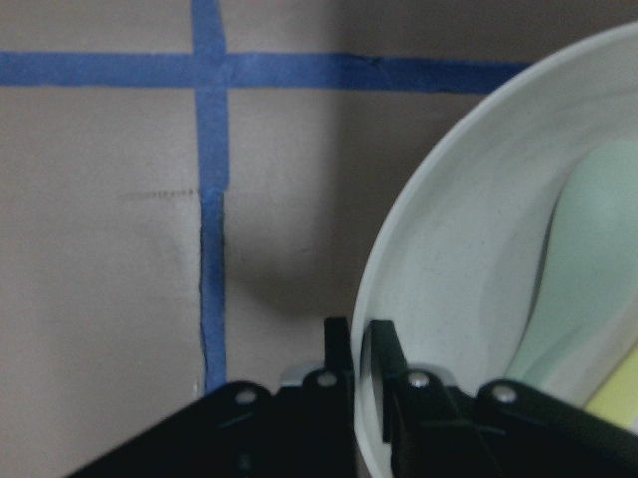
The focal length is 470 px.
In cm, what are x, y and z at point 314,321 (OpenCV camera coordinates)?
(-0.5, 3.1, 17.1)

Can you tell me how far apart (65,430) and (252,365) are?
3.04 inches

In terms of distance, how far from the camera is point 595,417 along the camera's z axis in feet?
0.330

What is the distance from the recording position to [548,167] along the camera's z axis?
148 millimetres

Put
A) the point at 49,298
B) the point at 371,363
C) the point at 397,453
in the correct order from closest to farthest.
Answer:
the point at 397,453, the point at 371,363, the point at 49,298

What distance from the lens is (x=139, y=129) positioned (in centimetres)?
15.0

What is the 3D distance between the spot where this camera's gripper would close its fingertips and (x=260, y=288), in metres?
0.041

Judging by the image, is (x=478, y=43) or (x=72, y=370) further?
(x=72, y=370)

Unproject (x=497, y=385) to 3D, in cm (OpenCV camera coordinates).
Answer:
(4.1, 3.5, 11.1)

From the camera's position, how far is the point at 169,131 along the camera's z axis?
15.0cm

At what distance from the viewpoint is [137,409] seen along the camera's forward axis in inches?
7.00

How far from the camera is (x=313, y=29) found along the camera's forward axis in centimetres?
14.4

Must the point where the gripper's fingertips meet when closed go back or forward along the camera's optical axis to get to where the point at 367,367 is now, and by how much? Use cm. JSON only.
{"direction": "back", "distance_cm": 1.8}

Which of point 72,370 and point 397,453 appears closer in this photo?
point 397,453

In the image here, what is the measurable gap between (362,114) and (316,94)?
1.6 cm

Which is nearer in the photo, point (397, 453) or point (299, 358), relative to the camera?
point (397, 453)

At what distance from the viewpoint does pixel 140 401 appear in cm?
17.7

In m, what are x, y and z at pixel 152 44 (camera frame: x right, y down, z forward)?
(-0.054, -0.059, 0.143)

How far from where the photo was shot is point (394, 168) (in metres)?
0.157

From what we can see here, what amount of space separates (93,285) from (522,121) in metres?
0.151

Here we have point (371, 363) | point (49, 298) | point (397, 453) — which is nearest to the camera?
point (397, 453)

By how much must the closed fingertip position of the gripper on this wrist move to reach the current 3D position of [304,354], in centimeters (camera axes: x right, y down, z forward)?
(-2.0, 0.5, 1.6)

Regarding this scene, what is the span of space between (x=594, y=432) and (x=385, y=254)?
0.228ft

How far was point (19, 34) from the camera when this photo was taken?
0.460 ft

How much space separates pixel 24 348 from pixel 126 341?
36mm

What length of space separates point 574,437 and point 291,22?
132 millimetres

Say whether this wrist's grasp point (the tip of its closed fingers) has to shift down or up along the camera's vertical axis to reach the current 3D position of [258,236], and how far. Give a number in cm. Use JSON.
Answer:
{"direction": "up", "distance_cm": 3.9}
